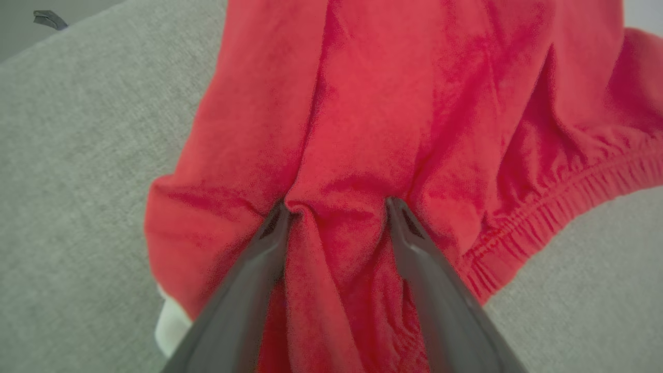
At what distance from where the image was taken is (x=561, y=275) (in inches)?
3.88

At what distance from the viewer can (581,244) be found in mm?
103

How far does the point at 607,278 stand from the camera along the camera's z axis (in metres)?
0.105

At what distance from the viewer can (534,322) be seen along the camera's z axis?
94 millimetres

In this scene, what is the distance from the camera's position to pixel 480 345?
0.057 metres

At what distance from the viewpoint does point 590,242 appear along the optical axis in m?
0.105

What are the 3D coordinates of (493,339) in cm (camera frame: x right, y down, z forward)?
(3.7, 3.3, 5.6)

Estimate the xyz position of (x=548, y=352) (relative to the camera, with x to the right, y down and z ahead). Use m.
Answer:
(0.085, 0.062, 0.094)

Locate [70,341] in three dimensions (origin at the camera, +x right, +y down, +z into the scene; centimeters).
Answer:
(-7.7, 4.3, 6.8)

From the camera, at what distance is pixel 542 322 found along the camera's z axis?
0.094 meters

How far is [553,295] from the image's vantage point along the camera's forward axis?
97 mm

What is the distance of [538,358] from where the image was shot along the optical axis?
9.3cm
